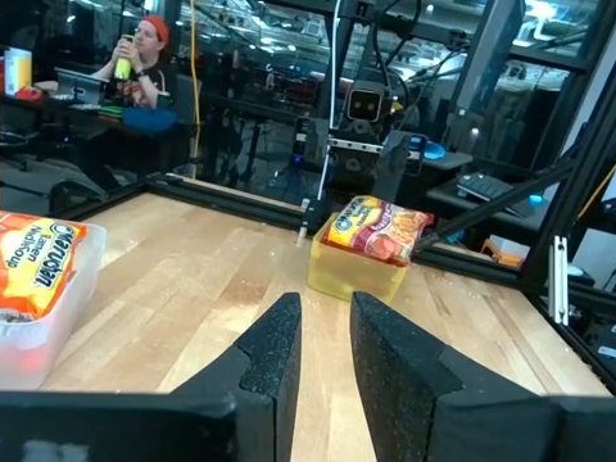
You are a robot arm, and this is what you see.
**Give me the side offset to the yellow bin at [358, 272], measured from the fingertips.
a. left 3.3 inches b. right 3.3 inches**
b. right 3.3 inches

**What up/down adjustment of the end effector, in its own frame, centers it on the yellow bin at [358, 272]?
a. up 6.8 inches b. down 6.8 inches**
b. down 6.8 inches

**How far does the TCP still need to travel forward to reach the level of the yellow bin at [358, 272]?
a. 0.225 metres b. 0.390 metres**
b. 0.390 metres

